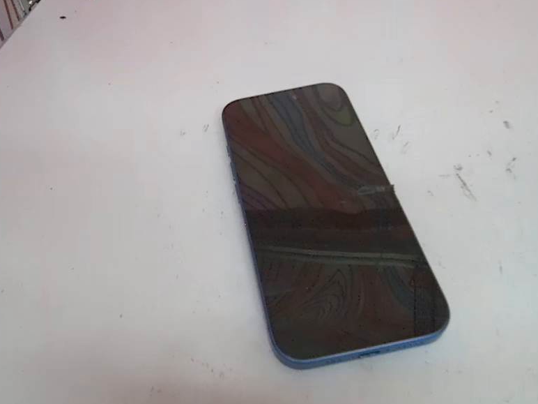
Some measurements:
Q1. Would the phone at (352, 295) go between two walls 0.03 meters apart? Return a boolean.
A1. false

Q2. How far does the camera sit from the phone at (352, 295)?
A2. 0.189 meters

